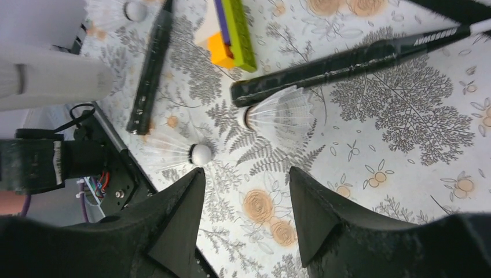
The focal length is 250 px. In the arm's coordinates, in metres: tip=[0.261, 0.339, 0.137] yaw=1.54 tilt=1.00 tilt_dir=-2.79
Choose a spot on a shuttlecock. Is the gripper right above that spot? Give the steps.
Shuttlecock: pixel (280, 118)
Spot straight below the gripper: (311, 161)
Error right in the image ≈ -0.013 m
Error up in the image ≈ 0.041 m
Image right, in the arm's axes = (cos(yaw), sin(yaw)) = (cos(1.54), sin(1.54)) = (0.031, 1.000)
Image up, in the arm's axes = (-sin(yaw), cos(yaw)) = (-1.000, 0.031)
Move = error right * image right + error up * image up = -0.013 * (0.031, 1.000) + 0.041 * (-1.000, 0.031) = (-0.041, -0.012) m
Goal = tip + move = (0.261, 0.339) + (-0.041, -0.012) = (0.220, 0.327) m
Length of the move = sqrt((-0.041)^2 + (-0.012)^2) = 0.043 m
Lined up (within 0.02 m)? 0.043 >= 0.02, so no
